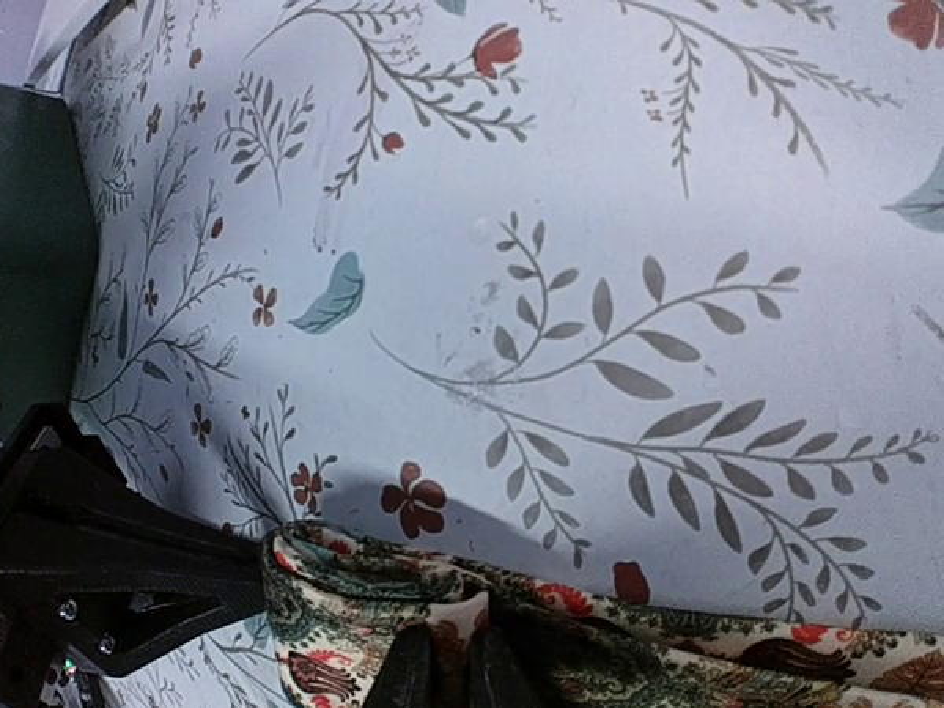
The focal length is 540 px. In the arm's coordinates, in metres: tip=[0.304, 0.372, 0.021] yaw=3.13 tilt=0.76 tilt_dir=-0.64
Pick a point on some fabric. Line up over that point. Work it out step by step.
Fabric: pixel (634, 680)
Spot straight below the gripper: (480, 628)
Offset right in the picture ~ 0.036 m
Offset up in the picture ~ 0.003 m
Picture right, in the arm's axes = (cos(yaw), sin(yaw)) = (cos(3.13), sin(3.13)) = (-1.000, 0.012)
Picture up, in the arm's axes = (-sin(yaw), cos(yaw)) = (-0.012, -1.000)
Move = offset right * picture right + offset up * picture up = 0.036 * (-1.000, 0.012) + 0.003 * (-0.012, -1.000) = (-0.036, -0.003) m
Target = tip + move = (0.304, 0.372) + (-0.036, -0.003) = (0.268, 0.369) m
Length of the move = sqrt((-0.036)**2 + (-0.003)**2) = 0.036 m
Lined up already (within 0.02 m)? 0.036 >= 0.02, so no
